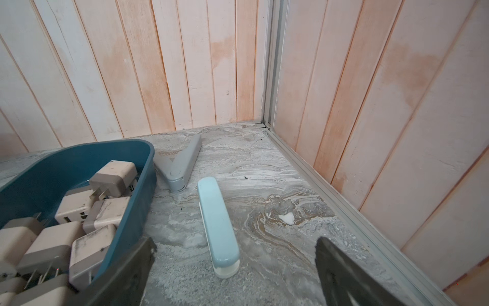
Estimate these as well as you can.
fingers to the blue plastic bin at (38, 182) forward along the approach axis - 0.13 metres
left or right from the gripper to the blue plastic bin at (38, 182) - left
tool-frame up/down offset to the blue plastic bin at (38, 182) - down: 0.05 metres
